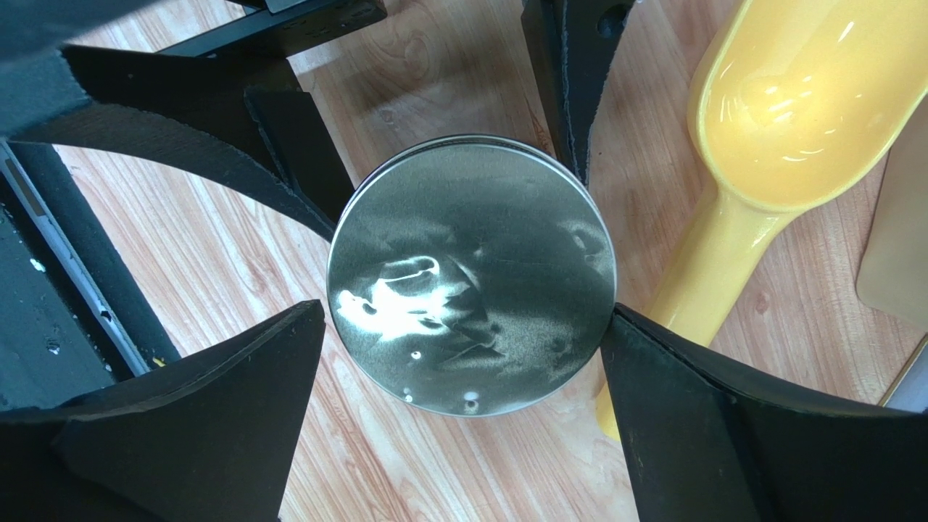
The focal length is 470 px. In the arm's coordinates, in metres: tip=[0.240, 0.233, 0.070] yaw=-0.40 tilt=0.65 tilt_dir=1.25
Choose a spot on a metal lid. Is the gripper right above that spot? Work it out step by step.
Metal lid: pixel (472, 256)
Spot straight below the gripper: (456, 313)
Offset right in the image ~ 0.006 m
Offset up in the image ~ 0.023 m
Image right, in the arm's axes = (cos(yaw), sin(yaw)) = (cos(-0.40), sin(-0.40)) = (0.921, -0.389)
Image up, in the arm's axes = (-sin(yaw), cos(yaw)) = (0.389, 0.921)
Move = offset right * image right + offset up * image up = 0.006 * (0.921, -0.389) + 0.023 * (0.389, 0.921) = (0.014, 0.019) m
New position = tip + move = (0.240, 0.233) + (0.014, 0.019) = (0.254, 0.252) m
Distance to move = sqrt(0.014**2 + 0.019**2) = 0.024 m
Lined up (within 0.02 m)? 0.024 >= 0.02, so no
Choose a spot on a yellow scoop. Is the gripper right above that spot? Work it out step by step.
Yellow scoop: pixel (810, 82)
Spot straight below the gripper: (456, 313)
Offset right in the image ~ 0.118 m
Offset up in the image ~ 0.073 m
Image right, in the arm's axes = (cos(yaw), sin(yaw)) = (cos(-0.40), sin(-0.40)) = (0.921, -0.389)
Image up, in the arm's axes = (-sin(yaw), cos(yaw)) = (0.389, 0.921)
Move = offset right * image right + offset up * image up = 0.118 * (0.921, -0.389) + 0.073 * (0.389, 0.921) = (0.137, 0.021) m
New position = tip + move = (0.240, 0.233) + (0.137, 0.021) = (0.377, 0.254) m
Distance to move = sqrt(0.137**2 + 0.021**2) = 0.139 m
Lined up (within 0.02 m)? 0.139 >= 0.02, so no
